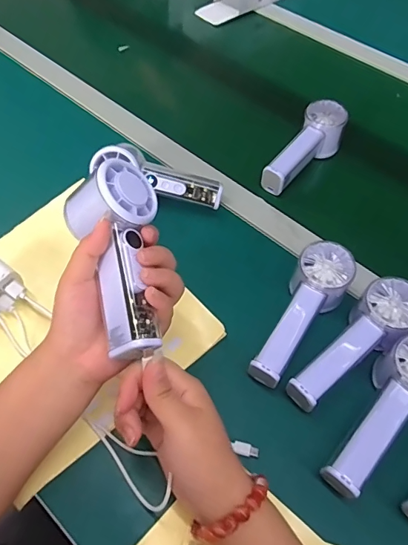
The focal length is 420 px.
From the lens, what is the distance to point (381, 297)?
0.405m

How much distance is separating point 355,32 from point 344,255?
0.842 meters

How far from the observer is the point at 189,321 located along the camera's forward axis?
43.2 centimetres

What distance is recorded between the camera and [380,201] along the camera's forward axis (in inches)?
26.55

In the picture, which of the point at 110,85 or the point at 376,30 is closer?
the point at 376,30

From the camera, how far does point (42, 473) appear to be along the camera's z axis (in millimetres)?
352

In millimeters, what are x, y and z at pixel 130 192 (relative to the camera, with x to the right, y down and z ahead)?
(-58, -63, 331)

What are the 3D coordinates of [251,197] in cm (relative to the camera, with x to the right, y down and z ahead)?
(6.2, -9.9, 55.1)

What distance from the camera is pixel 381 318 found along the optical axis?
39.5 centimetres

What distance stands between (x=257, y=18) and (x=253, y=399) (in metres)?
0.764

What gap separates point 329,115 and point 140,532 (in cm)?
52.0

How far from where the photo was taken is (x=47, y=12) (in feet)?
4.249

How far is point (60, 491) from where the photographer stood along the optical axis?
34.8cm

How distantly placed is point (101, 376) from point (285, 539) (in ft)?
0.565

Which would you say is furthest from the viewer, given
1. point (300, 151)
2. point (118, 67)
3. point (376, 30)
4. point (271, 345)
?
point (118, 67)

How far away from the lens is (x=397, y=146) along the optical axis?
67.0 centimetres

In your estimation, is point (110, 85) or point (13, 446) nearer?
point (13, 446)

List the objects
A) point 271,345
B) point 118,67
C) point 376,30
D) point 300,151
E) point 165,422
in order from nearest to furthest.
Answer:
point 165,422
point 271,345
point 300,151
point 376,30
point 118,67

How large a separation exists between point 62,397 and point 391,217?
561 mm

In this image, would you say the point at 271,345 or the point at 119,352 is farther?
the point at 271,345

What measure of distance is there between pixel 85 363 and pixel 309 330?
0.748 feet

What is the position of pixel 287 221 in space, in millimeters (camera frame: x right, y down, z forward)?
(103, -63, 519)

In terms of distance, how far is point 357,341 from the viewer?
15.26 inches
